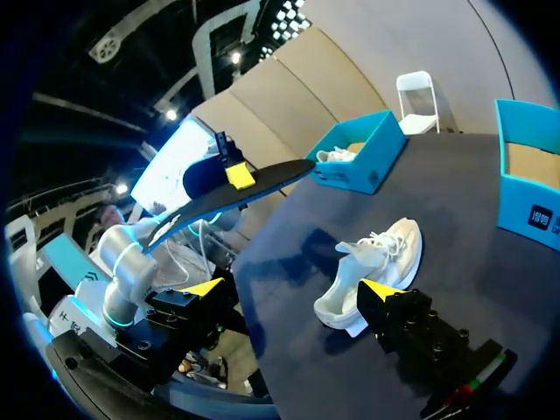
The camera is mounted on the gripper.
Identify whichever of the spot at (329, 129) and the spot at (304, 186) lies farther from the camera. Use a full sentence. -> Between the spot at (304, 186) and the spot at (329, 129), the one that lies farther from the camera is the spot at (329, 129).
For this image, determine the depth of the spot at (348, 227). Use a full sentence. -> The spot at (348, 227) appears at a camera distance of 0.558 metres.
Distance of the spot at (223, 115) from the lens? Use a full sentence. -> The spot at (223, 115) lies at roughly 1.815 metres from the camera.
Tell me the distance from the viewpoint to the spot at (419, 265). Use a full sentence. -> Looking through the camera, the spot at (419, 265) is about 0.313 metres away.
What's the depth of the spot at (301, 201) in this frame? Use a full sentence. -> The z-distance from the camera to the spot at (301, 201) is 0.905 metres.
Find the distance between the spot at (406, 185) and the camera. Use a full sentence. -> The camera sees the spot at (406, 185) at a depth of 0.470 metres.
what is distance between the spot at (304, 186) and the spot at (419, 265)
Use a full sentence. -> A straight line from the spot at (304, 186) to the spot at (419, 265) would be 0.753 metres long.
